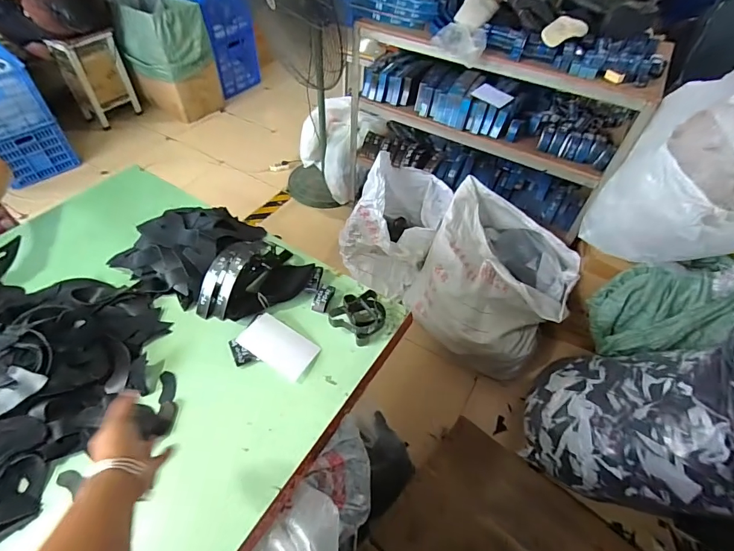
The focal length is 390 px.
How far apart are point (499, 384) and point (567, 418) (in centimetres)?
36.1

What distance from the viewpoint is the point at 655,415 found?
1060 mm

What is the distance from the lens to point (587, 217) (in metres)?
1.30

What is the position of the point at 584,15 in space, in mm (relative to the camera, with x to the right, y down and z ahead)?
(720, -860, 1281)

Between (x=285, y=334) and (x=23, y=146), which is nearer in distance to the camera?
(x=285, y=334)

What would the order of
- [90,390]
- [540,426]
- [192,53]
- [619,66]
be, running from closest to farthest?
[90,390]
[619,66]
[540,426]
[192,53]

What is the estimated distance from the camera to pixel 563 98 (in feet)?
4.87

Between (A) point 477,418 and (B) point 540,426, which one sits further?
(A) point 477,418

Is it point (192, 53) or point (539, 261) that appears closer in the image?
point (539, 261)

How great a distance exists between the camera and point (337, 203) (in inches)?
86.04

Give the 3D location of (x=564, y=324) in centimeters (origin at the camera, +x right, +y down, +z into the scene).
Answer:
(84.0, 20.6, 164.0)

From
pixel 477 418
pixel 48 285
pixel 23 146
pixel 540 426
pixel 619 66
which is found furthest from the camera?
pixel 23 146

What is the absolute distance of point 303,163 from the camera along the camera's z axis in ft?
7.68

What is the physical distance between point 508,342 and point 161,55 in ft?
8.34

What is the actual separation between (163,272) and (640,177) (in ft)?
4.08

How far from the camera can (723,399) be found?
3.160 feet

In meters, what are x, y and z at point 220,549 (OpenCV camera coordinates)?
(-0.233, 0.436, 0.615)

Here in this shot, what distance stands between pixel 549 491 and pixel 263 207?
1882mm

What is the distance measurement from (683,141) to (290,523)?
136.6cm

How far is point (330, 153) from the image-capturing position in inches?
85.60

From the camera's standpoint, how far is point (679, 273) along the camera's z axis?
1157mm

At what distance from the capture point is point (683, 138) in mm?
1084

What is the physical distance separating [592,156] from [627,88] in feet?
0.76
